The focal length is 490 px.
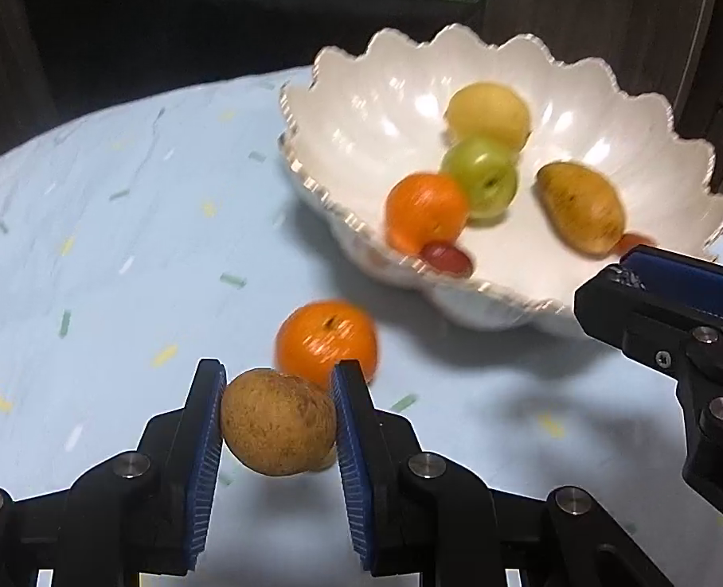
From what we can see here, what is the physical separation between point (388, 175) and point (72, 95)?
0.529 metres

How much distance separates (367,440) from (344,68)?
0.976 ft

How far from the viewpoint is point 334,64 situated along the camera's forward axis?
31.4 centimetres

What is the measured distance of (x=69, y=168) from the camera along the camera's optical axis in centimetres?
31.9

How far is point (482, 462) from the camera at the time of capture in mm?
205

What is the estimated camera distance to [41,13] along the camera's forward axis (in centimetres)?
46.1

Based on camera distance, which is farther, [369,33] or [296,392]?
[369,33]

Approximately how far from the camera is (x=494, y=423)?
218 mm

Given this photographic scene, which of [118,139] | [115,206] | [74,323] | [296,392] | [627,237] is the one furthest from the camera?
[118,139]

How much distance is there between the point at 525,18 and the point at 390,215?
0.415 meters

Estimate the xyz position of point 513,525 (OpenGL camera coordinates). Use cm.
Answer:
(2.6, -3.8, -7.1)

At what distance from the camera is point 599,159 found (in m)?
0.333

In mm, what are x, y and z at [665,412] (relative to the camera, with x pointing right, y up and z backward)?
(163, -65, -219)

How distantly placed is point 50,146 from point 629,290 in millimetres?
417

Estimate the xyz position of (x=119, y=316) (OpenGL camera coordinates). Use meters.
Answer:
(-0.128, -0.015, -0.240)

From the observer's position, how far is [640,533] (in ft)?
0.586

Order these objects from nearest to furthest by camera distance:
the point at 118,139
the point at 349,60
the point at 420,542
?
1. the point at 420,542
2. the point at 349,60
3. the point at 118,139

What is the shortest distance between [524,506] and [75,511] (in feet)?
0.234

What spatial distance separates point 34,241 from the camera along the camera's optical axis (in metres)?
0.268

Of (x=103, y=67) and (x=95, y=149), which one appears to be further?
(x=103, y=67)

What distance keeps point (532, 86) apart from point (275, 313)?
0.277m

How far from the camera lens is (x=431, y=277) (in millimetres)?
196

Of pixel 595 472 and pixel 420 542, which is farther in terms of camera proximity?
pixel 595 472
